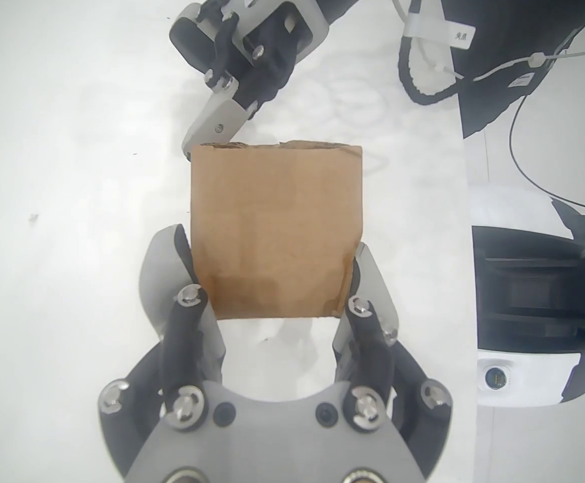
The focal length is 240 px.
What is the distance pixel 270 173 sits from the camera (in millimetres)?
116

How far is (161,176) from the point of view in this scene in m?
0.218

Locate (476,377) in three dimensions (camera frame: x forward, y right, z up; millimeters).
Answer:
(217, 170, -126)

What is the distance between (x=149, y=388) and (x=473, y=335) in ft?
0.881

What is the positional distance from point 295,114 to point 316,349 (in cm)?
22.7

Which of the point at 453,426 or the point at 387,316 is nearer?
the point at 387,316

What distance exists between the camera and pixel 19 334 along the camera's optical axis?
0.176m

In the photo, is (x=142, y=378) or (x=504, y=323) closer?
(x=142, y=378)

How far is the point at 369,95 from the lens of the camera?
0.264m

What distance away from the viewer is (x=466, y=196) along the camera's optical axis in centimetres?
25.5

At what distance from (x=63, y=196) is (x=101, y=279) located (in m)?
0.089

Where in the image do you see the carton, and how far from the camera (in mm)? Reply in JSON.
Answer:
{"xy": [276, 223], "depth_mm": 117}

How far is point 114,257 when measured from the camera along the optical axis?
199 mm

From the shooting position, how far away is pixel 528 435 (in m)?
0.866

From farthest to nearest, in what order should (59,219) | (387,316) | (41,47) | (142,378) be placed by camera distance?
1. (41,47)
2. (59,219)
3. (387,316)
4. (142,378)

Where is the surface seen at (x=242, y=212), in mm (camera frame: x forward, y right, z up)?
(115, -24, 14)

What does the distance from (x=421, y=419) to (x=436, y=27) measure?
0.175 metres

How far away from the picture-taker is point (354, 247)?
0.409ft
